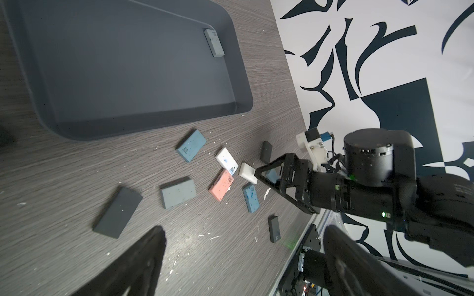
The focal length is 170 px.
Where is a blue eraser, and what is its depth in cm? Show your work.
Location: (193, 144)
Endpoints: (182, 156), (202, 135)
Size in pixels = √((202 - 182)² + (156 - 135)²) = 29 px
Actual size ≈ 4.6 cm
Depth = focal length · actual size / size in pixels = 170 · 4.6 / 29 = 27.0 cm
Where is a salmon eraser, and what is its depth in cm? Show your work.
Location: (219, 188)
Endpoints: (214, 196), (230, 173)
Size in pixels = √((230 - 214)² + (196 - 173)²) = 28 px
Actual size ≈ 4.6 cm
Depth = focal length · actual size / size in pixels = 170 · 4.6 / 28 = 27.9 cm
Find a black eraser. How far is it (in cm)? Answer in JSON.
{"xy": [274, 226], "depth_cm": 36.2}
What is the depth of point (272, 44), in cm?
51.3
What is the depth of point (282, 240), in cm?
38.9
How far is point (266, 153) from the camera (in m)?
0.39
